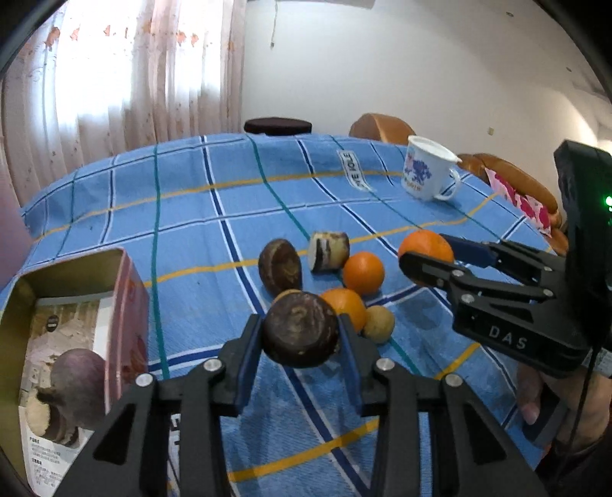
* **less depth (the dark brown round fruit at pixel x=300, y=333 vs the blue checked tablecloth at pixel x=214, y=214):** the dark brown round fruit
* **the dark brown round fruit at pixel x=300, y=333 width estimate:** 0.037 m
* **the cut brown fruit at pixel x=329, y=250 vs the small yellowish fruit at pixel x=379, y=323 nearer:** the small yellowish fruit
